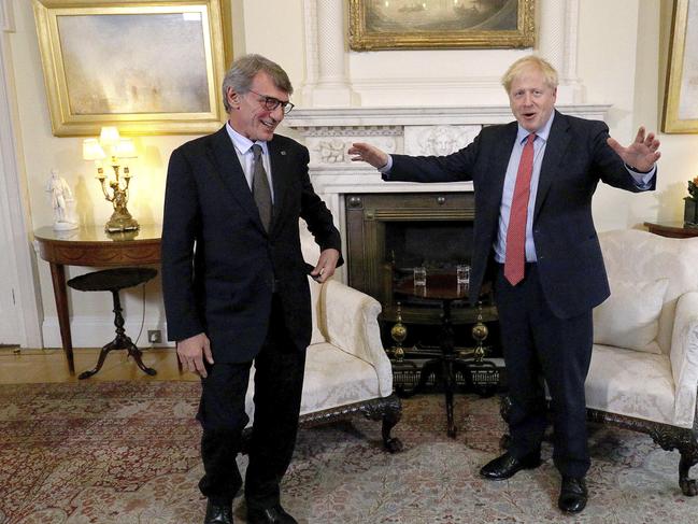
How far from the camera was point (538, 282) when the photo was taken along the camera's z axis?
2121mm

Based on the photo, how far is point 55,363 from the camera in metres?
3.88

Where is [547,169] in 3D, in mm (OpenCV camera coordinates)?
(665, -309, 2002)

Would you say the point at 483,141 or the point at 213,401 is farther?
the point at 483,141

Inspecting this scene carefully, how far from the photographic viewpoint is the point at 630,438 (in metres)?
2.69

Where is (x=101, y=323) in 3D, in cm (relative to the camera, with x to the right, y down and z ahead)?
(-171, 42, 414)

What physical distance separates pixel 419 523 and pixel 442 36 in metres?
2.60

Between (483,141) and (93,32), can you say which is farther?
(93,32)

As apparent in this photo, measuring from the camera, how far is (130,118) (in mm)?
3830

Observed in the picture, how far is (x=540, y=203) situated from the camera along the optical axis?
6.56 ft

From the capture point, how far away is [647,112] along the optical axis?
374 cm

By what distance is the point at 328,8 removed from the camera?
11.3 ft

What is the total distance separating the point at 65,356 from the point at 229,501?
2428 mm

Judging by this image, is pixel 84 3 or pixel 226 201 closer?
pixel 226 201

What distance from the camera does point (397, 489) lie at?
2.37m

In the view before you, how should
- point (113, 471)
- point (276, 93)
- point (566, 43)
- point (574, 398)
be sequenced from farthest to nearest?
point (566, 43), point (113, 471), point (574, 398), point (276, 93)

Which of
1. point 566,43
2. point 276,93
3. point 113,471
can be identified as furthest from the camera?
point 566,43

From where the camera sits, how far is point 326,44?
3480 millimetres

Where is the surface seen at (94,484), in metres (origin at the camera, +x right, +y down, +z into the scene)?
(-1.05, 0.91, 2.46)

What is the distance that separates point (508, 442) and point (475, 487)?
368mm

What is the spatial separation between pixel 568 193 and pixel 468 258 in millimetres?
1905

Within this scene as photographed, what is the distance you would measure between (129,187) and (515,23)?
262 centimetres

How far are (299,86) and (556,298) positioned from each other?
216 centimetres
